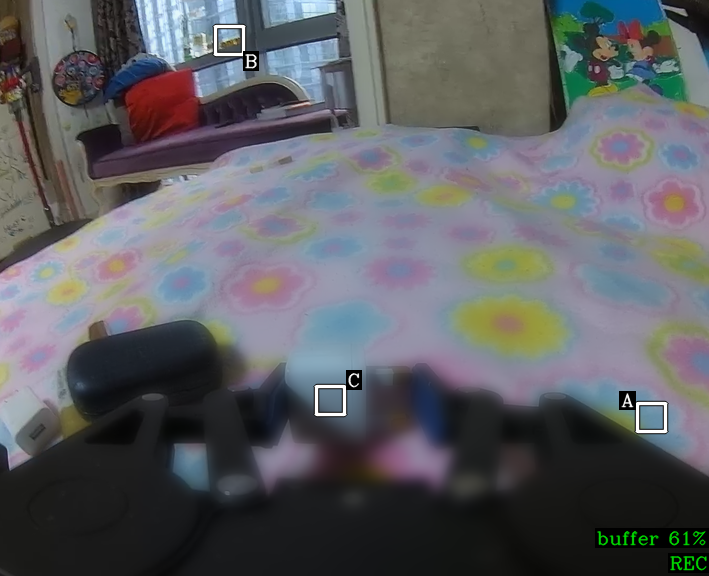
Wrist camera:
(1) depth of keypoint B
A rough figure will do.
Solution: 1.81 meters
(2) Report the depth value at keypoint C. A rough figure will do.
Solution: 0.12 meters
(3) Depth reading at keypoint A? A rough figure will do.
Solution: 0.12 meters
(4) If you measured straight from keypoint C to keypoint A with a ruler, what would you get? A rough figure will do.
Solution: 0.13 meters
